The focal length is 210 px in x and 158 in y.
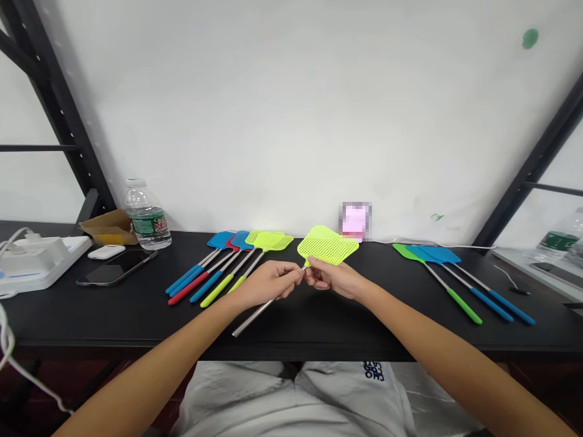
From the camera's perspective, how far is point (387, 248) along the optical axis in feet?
2.009

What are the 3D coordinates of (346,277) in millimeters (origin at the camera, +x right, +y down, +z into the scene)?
(93, 130, 339)

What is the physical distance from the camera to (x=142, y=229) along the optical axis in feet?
1.770

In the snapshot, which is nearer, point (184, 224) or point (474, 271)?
point (474, 271)

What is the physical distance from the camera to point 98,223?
0.573m

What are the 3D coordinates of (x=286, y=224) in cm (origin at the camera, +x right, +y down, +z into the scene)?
(-1.2, 2.2, 64.0)

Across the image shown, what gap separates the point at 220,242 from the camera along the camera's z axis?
59.9cm

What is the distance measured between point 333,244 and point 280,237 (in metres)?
0.261

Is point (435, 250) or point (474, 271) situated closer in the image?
point (474, 271)

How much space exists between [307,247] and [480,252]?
0.656 meters

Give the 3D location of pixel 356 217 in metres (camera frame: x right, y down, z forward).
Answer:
(0.195, -0.005, 0.597)

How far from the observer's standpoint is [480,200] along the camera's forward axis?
0.556 meters

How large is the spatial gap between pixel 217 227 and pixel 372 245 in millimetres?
491

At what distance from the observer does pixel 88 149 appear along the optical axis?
22.54 inches

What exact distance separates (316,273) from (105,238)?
543mm

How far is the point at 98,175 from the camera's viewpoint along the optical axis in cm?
60.7

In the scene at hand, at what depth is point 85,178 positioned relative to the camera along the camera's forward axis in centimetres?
60.5

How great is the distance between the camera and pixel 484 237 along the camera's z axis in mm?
598

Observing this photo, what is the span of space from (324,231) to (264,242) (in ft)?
0.777

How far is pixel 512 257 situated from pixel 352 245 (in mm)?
631
